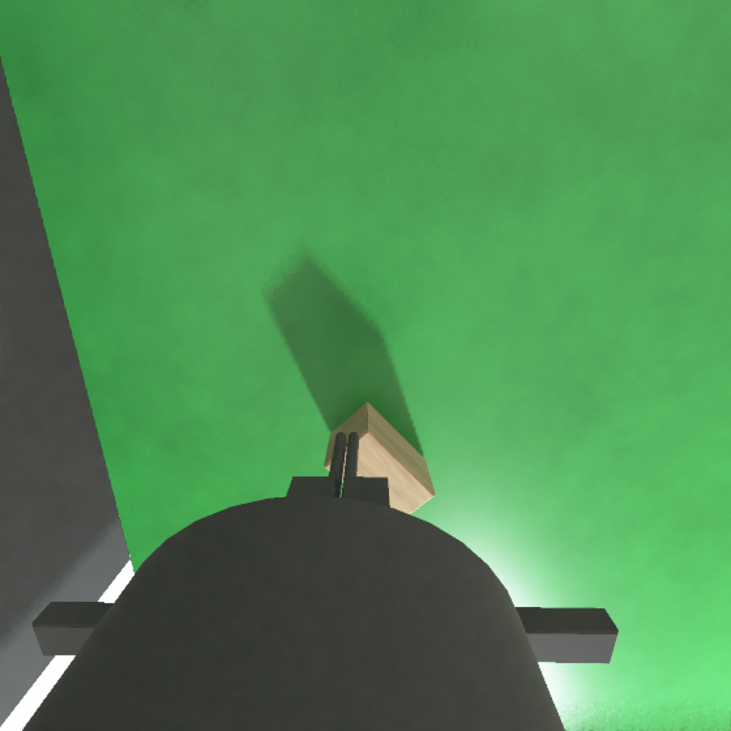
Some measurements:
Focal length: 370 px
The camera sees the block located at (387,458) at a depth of 20.7 centimeters.
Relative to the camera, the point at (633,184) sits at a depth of 20.5 centimeters.
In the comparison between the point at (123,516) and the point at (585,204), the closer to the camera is the point at (585,204).
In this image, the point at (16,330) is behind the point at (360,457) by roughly 32.6 centimeters.
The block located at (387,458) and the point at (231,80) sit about 21.6 centimeters from each other.
